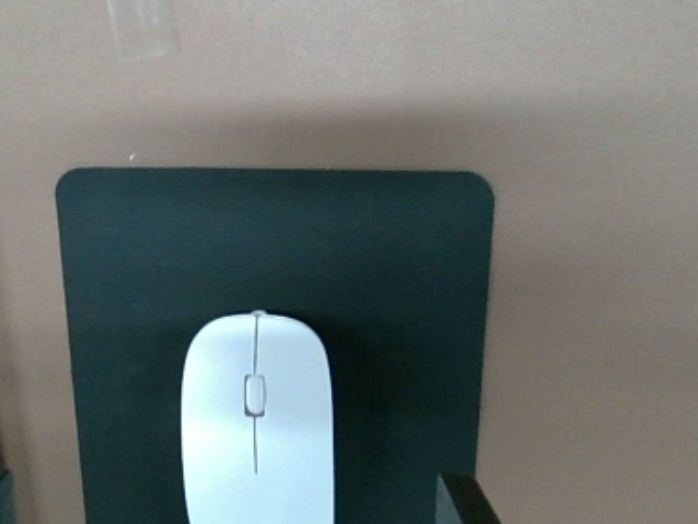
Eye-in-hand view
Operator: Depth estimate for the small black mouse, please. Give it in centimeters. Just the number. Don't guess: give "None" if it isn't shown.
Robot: None
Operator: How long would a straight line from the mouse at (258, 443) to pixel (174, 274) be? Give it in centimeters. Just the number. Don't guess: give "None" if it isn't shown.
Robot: 7.1
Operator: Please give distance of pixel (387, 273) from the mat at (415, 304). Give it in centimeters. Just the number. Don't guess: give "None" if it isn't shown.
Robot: 1.6
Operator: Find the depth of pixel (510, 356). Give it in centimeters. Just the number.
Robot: 28.2
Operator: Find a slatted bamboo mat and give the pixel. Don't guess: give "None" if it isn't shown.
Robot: None
